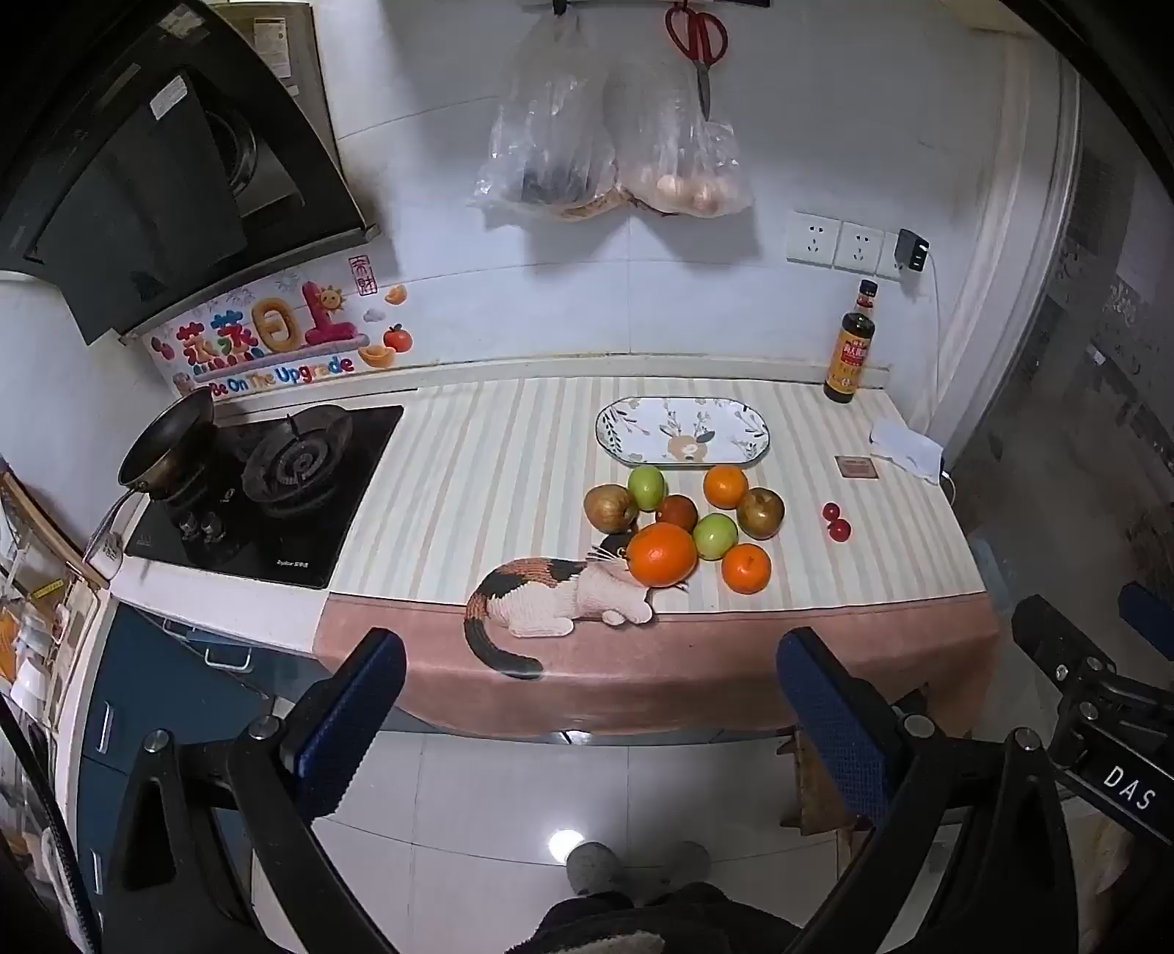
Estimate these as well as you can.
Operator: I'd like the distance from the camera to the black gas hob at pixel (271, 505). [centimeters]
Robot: Looks like 64.4 cm.
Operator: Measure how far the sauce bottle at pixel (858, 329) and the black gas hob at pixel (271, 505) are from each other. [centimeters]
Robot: I get 106.3 cm.
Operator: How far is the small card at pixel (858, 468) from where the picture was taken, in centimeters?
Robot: Estimated at 65.3 cm.
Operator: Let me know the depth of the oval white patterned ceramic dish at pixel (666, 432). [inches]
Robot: 28.2 in.
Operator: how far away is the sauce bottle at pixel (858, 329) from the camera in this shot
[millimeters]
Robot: It's roughly 643 mm from the lens.
